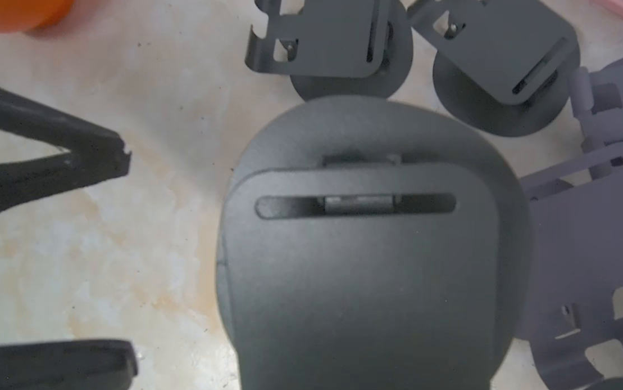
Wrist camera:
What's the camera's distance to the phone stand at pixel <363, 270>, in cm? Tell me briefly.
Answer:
Depth: 7.7 centimeters.
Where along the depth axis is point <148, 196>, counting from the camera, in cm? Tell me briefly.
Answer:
About 27.1 centimeters.
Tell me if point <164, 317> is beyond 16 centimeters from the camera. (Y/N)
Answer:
Y
